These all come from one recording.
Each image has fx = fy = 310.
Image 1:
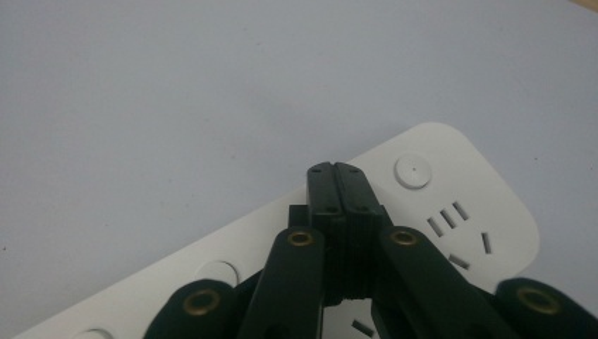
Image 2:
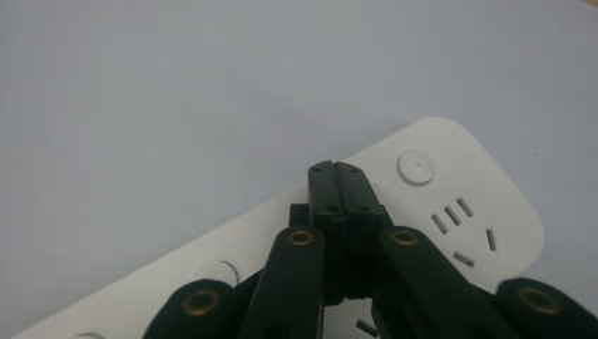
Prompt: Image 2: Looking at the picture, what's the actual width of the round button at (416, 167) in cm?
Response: 1.4 cm

